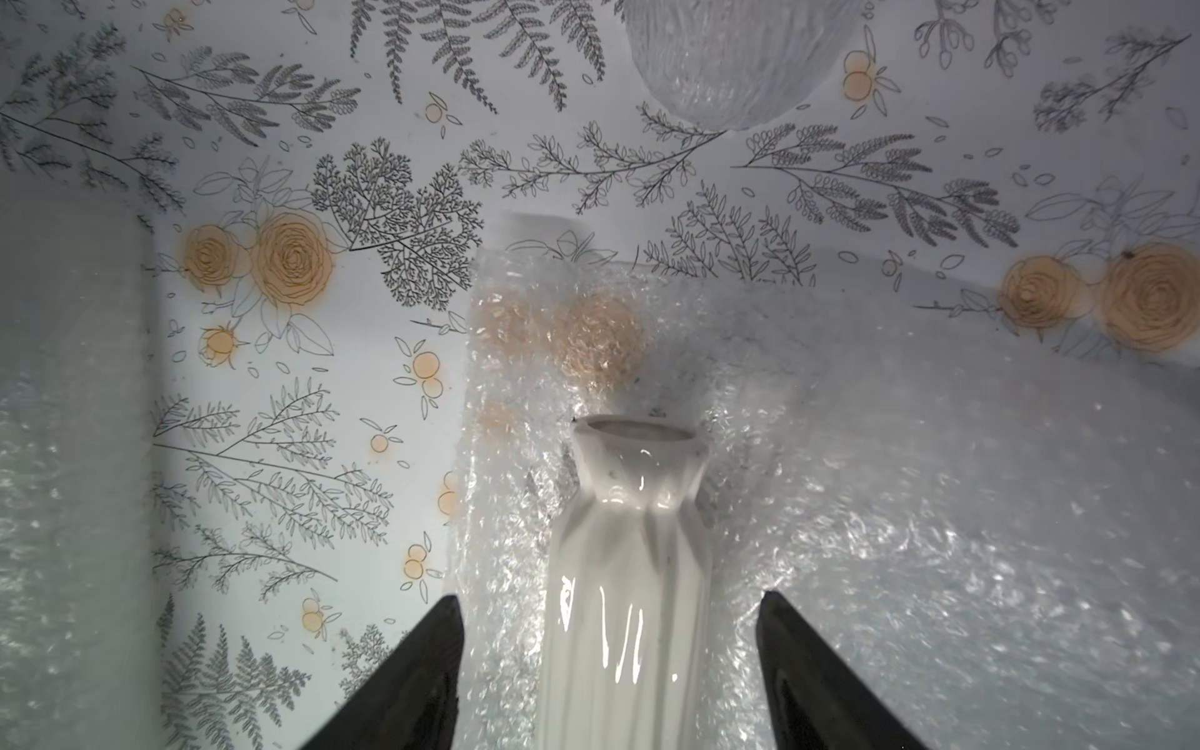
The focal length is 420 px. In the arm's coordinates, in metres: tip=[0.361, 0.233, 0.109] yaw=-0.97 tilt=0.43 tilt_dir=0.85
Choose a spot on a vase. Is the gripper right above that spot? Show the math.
Vase: at (625, 505)
Going straight down, the gripper lands at: (621, 540)
Gap right in the picture ≈ 0.001 m
Gap up in the picture ≈ 0.010 m
Picture right, in the arm's axes = (cos(yaw), sin(yaw)) = (cos(-0.97), sin(-0.97)) = (0.565, -0.825)
Picture up, in the arm's axes = (-sin(yaw), cos(yaw)) = (0.825, 0.565)
Move = gap right × picture right + gap up × picture up = 0.001 × (0.565, -0.825) + 0.010 × (0.825, 0.565) = (0.009, 0.005) m
Target = tip + move = (0.361, 0.233) + (0.009, 0.005) = (0.370, 0.238) m
Distance to move = √(0.009² + 0.005²) = 0.010 m
Lined up (within 0.02 m)? 0.010 < 0.02, so yes
